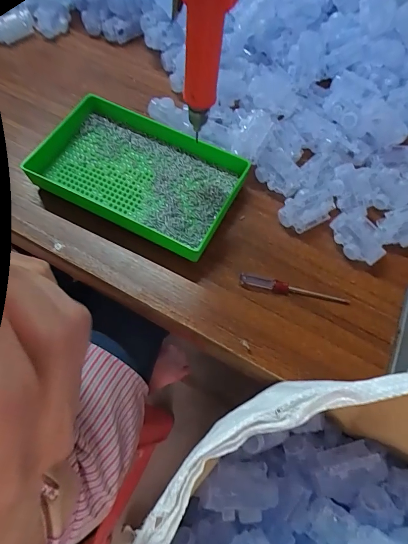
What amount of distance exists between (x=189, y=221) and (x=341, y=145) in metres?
0.237

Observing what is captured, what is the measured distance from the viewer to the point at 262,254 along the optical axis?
44.6 centimetres

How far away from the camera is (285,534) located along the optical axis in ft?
1.099

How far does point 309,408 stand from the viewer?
0.261m

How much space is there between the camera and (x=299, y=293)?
423 mm

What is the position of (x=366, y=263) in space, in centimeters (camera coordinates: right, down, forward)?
(19.6, -1.0, 43.6)

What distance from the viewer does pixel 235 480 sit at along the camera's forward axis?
323mm

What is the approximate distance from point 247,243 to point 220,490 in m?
0.268

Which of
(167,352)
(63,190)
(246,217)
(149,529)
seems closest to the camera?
(149,529)

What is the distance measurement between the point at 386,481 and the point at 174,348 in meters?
0.590

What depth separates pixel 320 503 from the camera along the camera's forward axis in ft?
1.073

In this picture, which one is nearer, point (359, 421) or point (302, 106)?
point (359, 421)

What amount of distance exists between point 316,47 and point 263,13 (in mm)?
86

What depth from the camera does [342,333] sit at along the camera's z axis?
0.407m

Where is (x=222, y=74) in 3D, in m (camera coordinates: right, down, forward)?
(0.025, -0.270, 0.493)

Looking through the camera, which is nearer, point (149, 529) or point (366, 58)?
point (149, 529)

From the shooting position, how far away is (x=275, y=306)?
0.415 m

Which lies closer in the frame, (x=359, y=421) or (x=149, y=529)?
(x=149, y=529)

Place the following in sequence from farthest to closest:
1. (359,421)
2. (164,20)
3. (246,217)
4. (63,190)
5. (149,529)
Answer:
(164,20) → (246,217) → (63,190) → (359,421) → (149,529)

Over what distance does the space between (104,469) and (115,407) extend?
75 mm

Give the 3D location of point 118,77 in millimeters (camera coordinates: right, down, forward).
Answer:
(-129, -295, 547)

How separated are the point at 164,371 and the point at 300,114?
594 millimetres

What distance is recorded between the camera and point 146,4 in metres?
0.541
